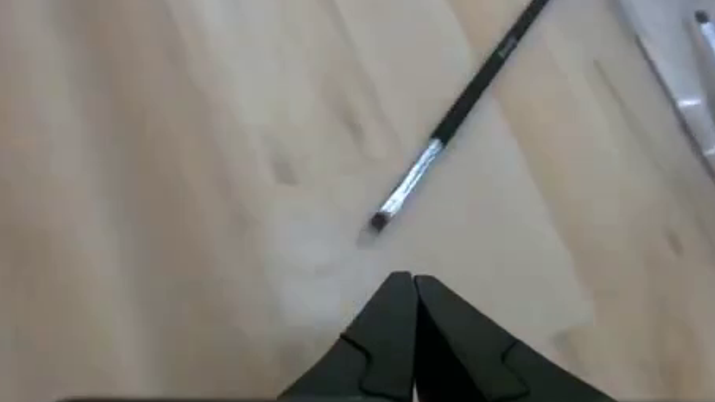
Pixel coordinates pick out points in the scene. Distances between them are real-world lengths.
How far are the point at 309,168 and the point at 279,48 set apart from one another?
4.2cm

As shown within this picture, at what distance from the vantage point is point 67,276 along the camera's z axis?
0.130 m

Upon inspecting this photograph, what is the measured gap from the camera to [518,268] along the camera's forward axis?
0.554 ft

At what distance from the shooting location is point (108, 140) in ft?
0.470

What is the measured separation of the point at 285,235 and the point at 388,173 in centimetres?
3.9

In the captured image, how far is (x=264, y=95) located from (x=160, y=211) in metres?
0.048

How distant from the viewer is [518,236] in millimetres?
172

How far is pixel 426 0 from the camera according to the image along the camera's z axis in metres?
0.191

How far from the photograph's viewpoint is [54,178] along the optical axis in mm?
136

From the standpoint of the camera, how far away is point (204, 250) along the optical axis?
0.141m

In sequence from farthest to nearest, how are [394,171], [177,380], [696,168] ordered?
[696,168], [394,171], [177,380]

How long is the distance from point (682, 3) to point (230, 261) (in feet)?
0.746

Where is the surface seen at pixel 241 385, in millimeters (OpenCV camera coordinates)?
(-30, 48, 134)

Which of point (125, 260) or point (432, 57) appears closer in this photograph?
point (125, 260)

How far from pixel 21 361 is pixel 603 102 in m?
0.210

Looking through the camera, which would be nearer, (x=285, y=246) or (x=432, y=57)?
(x=285, y=246)

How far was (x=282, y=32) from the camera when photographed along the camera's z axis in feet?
0.556

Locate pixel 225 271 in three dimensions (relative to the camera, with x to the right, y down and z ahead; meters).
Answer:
(-0.036, 0.019, 0.141)

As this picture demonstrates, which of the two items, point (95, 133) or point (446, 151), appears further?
point (446, 151)

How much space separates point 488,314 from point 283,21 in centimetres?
11.6

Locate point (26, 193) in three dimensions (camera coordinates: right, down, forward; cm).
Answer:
(-8.5, -0.2, 13.3)

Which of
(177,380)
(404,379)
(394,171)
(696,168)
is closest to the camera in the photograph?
(404,379)

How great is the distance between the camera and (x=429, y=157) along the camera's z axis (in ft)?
0.560
